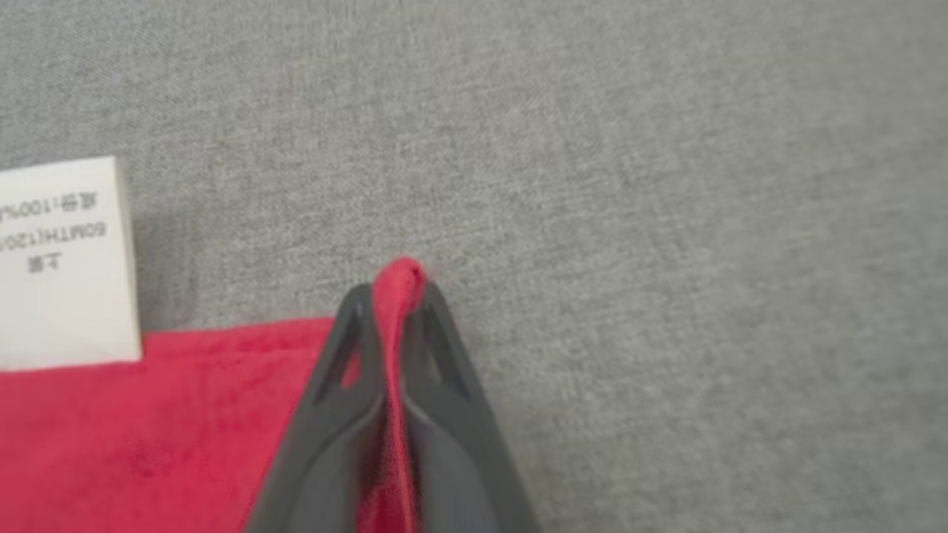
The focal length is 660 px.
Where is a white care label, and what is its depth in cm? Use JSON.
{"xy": [42, 211], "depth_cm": 10.3}
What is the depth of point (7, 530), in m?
0.093
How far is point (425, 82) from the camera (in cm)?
12.6
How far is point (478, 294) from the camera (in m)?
0.100
